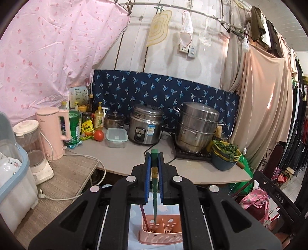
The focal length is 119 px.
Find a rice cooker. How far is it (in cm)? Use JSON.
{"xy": [145, 125], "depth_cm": 78.8}
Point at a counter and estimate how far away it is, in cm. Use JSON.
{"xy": [134, 156], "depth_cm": 70.6}
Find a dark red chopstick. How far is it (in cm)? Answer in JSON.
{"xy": [144, 216], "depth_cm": 25.2}
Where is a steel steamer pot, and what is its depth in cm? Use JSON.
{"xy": [196, 127], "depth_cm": 71.2}
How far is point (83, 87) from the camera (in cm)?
89.5
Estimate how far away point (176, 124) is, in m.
1.15
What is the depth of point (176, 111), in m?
1.07
